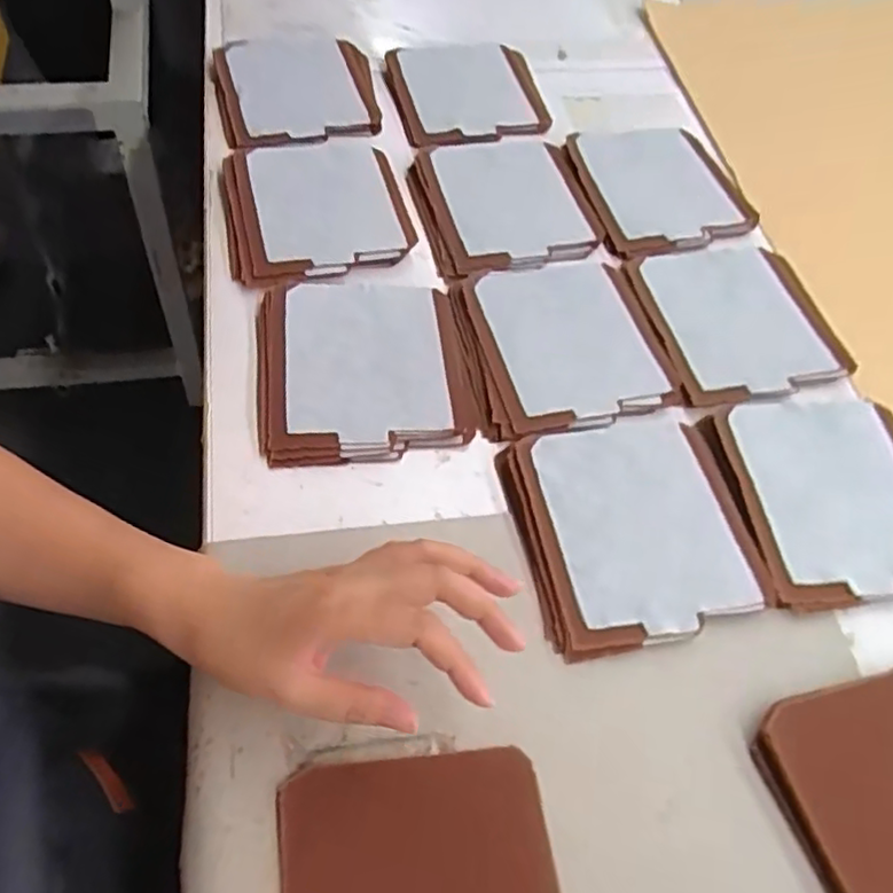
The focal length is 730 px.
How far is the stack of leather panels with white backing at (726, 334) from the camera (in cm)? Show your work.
Opposite edges: (626, 268), (853, 371)
True size: about 18.6 cm
Size in pixels = sqrt((853 - 626)^2 + (371 - 268)^2) = 249 px
Depth = focal length * true size / size in pixels = 730 * 18.6 / 249 = 54.5 cm
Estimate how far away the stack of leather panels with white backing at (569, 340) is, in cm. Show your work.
Opposite edges: (481, 370), (648, 323)
True size: about 12.3 cm
Size in pixels = sqrt((648 - 481)^2 + (370 - 323)^2) = 173 px
Depth = focal length * true size / size in pixels = 730 * 12.3 / 173 = 51.9 cm
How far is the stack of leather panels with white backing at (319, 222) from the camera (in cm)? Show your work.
Opposite edges: (225, 224), (404, 202)
True size: about 14.1 cm
Size in pixels = sqrt((404 - 225)^2 + (224 - 202)^2) = 180 px
Depth = focal length * true size / size in pixels = 730 * 14.1 / 180 = 57.2 cm
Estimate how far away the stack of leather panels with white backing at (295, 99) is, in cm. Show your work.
Opposite edges: (216, 97), (373, 81)
True size: about 14.1 cm
Size in pixels = sqrt((373 - 216)^2 + (97 - 81)^2) = 158 px
Depth = focal length * true size / size in pixels = 730 * 14.1 / 158 = 65.1 cm
